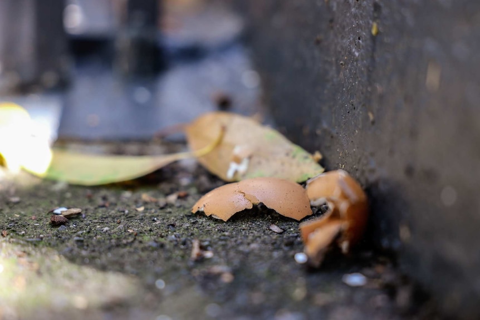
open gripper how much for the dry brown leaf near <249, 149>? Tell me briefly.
I'd put it at 3 cm.
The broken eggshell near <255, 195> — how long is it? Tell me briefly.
4 cm or so.
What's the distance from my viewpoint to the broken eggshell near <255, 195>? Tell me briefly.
About 24 cm.
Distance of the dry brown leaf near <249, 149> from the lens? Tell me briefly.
The dry brown leaf near <249, 149> sits about 29 cm away.
